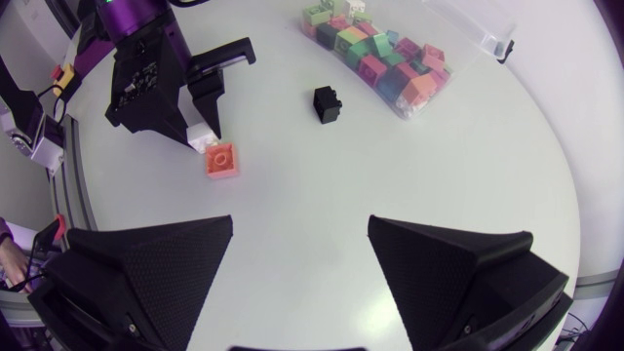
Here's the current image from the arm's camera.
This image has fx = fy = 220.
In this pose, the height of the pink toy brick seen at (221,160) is 0.9 inches.
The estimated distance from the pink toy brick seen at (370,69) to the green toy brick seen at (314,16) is 4.5 inches.
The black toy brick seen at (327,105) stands 1.2 inches high.
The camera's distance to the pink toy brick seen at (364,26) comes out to 8.2 inches.
